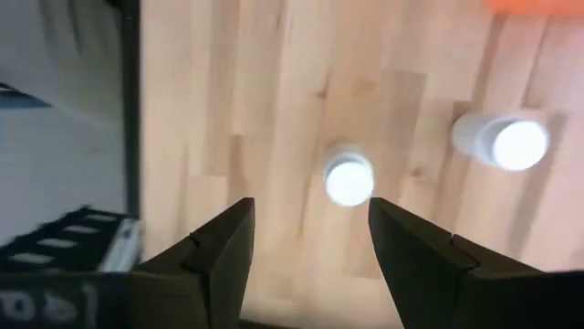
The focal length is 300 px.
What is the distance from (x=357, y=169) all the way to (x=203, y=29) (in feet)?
0.649

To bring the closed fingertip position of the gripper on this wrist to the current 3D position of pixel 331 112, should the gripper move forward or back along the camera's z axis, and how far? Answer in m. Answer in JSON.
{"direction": "forward", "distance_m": 0.180}

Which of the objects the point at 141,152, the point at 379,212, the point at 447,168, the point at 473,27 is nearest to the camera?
the point at 379,212

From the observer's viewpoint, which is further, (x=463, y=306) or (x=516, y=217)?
(x=516, y=217)

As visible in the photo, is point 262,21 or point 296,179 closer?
point 262,21

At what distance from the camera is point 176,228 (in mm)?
341

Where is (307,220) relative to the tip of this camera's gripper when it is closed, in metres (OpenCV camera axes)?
(0.009, 0.042, 0.211)

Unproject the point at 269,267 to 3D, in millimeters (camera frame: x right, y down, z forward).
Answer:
(-23, 118, 341)

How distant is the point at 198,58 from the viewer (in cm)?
29.0

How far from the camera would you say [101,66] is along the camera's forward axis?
1.040 ft

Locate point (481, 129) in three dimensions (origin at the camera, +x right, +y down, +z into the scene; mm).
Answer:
(152, -28, 233)

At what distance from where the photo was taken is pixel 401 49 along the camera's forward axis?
0.268 metres

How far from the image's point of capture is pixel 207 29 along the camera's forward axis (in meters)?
0.282

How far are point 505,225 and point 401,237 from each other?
0.287 m

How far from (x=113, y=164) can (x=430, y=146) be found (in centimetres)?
34.4

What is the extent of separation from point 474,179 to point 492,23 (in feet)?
0.465

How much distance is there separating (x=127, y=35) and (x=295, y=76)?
0.183m

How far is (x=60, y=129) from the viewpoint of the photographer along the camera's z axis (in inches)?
13.65

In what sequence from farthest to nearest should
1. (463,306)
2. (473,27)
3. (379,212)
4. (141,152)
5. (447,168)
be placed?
(141,152) → (447,168) → (473,27) → (379,212) → (463,306)

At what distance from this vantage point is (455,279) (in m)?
0.062

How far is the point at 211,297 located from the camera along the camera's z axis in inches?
2.36

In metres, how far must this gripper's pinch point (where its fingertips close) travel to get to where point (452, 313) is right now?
0.054

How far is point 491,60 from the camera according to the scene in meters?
0.262

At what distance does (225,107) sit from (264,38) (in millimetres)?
76

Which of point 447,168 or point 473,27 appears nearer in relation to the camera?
point 473,27

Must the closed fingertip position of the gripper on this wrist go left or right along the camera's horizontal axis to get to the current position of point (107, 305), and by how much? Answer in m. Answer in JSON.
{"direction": "left", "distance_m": 0.031}

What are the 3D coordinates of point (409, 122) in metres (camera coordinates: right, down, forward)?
(0.114, -0.041, 0.283)
